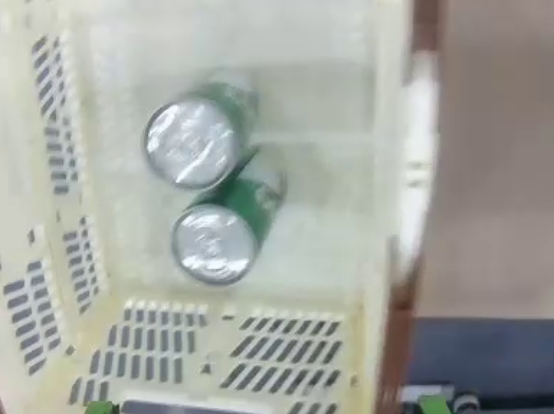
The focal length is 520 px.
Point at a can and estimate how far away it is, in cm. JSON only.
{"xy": [199, 134], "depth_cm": 26.8}
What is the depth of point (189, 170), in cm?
27.8
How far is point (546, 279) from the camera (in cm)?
40.1
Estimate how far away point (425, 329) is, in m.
1.451
